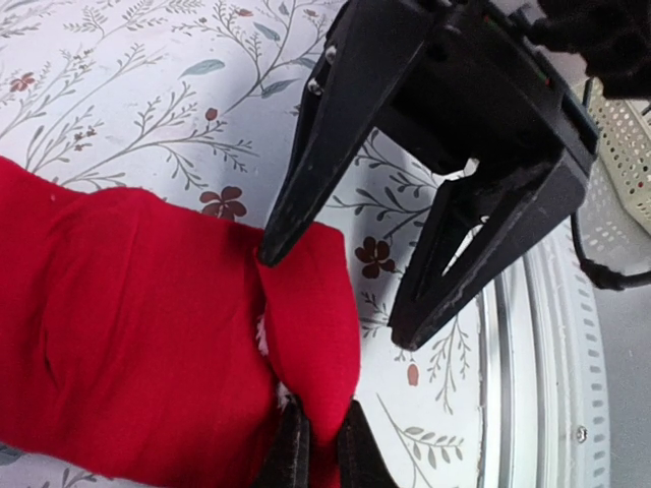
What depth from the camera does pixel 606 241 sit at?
0.252 meters

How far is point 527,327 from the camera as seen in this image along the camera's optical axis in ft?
0.513

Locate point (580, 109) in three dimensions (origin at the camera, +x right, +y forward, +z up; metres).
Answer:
(0.089, 0.091, 0.045)

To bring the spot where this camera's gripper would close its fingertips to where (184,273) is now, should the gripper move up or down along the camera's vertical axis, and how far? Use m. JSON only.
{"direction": "up", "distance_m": 0.041}

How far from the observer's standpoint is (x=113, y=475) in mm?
64

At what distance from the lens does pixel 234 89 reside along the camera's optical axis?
15.3 cm

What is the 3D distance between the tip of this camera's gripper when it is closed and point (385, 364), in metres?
0.034

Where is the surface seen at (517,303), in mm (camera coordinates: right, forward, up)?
(102, 161, -34)

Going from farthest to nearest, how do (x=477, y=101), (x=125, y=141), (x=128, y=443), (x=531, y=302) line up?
(x=531, y=302)
(x=125, y=141)
(x=477, y=101)
(x=128, y=443)

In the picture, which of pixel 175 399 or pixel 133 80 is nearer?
pixel 175 399

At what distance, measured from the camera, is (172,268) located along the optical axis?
9.6cm

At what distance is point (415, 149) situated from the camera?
5.36 inches

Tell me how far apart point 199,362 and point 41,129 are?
0.115 metres

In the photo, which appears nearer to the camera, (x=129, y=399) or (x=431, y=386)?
(x=129, y=399)

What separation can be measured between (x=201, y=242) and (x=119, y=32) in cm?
14.2

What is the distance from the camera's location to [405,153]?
0.585 ft

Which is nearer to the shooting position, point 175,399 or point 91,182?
point 175,399

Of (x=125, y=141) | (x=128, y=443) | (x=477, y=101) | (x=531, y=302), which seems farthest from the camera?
(x=531, y=302)

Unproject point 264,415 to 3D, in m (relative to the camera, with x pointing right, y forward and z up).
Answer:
(-0.016, 0.087, -0.049)

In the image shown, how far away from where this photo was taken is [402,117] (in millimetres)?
123

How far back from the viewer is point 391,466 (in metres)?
0.101

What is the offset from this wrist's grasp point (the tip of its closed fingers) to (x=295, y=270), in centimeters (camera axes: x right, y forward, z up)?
(-0.8, 0.9, 4.2)

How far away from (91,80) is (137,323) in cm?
11.9

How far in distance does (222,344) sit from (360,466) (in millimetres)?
52

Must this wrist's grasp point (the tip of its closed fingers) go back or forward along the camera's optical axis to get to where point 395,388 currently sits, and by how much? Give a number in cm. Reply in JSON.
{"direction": "forward", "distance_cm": 2.2}

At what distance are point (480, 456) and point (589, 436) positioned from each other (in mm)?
98

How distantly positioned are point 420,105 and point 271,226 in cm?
7.4
